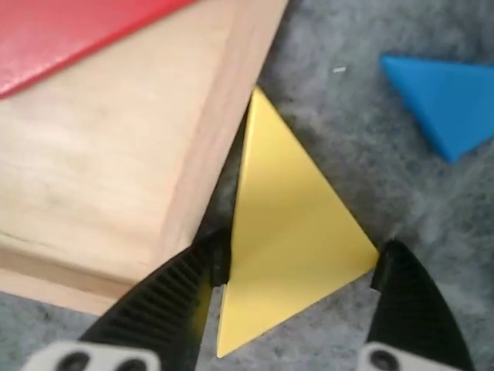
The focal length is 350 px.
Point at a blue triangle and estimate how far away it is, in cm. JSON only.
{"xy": [451, 101], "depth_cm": 8.8}
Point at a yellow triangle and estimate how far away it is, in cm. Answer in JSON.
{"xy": [289, 233], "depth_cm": 10.8}
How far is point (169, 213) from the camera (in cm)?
11.0
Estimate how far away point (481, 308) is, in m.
0.13
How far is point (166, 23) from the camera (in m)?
0.09
